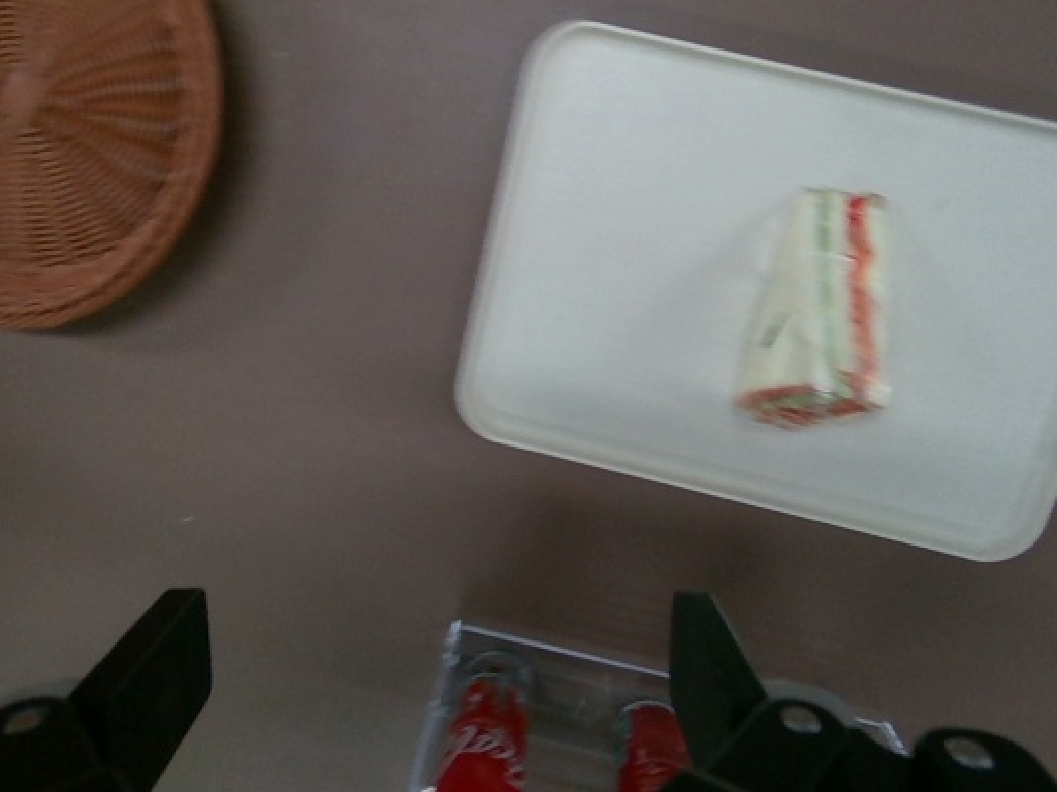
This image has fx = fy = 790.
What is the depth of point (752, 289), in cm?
48.1
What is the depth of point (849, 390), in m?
0.400
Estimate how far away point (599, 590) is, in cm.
53.3
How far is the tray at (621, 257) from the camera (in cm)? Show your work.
Physical size ≈ 26.5 cm
Opposite edges: (761, 505), (853, 81)
Apparent size = sqrt((853 - 761)^2 + (505 - 81)^2) = 434 px
Depth = focal length * physical size / apparent size = 790 * 26.5 / 434 = 48.2 cm
